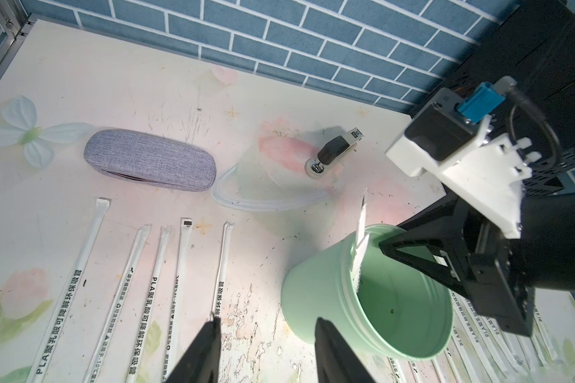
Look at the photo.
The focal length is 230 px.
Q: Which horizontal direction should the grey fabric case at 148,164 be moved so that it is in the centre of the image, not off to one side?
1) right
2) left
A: 1) right
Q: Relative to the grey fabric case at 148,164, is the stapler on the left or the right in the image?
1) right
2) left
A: 1) right
